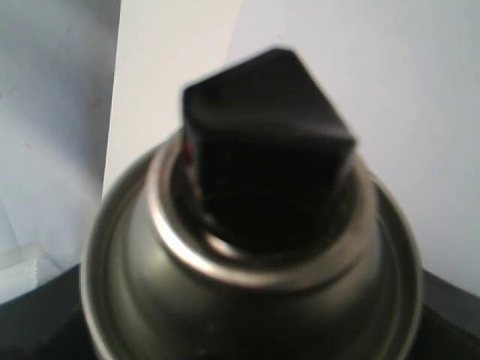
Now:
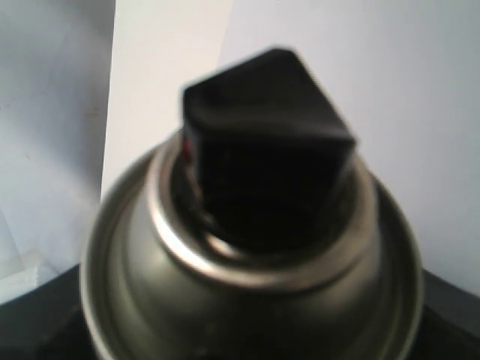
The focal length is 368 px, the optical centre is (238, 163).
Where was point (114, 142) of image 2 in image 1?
[117, 137]
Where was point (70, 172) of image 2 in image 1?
[72, 165]
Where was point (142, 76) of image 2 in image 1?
[147, 70]
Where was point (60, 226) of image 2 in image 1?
[60, 218]
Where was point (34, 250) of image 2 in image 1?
[34, 242]
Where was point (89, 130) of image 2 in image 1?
[92, 123]
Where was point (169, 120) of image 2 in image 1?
[170, 117]
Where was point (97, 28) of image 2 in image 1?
[102, 20]
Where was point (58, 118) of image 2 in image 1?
[60, 110]
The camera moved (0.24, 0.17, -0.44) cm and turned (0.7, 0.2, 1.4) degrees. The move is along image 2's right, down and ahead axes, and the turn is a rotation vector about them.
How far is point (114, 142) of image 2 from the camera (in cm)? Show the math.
In image 1: (117, 137)
Lens distortion: small
Without the rotation = (117, 137) rotated by (-0.7, -0.2, -1.4) degrees = (115, 144)
Parallax in y = 144 − 142 = 2 px, too small to triangulate
Depth ≈ 34.9 cm
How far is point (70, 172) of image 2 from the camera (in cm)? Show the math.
In image 1: (72, 165)
Lens distortion: small
Without the rotation = (72, 165) rotated by (-0.7, -0.2, -1.4) degrees = (71, 174)
Parallax in y = 174 − 172 = 2 px, too small to triangulate
Depth ≈ 51.4 cm
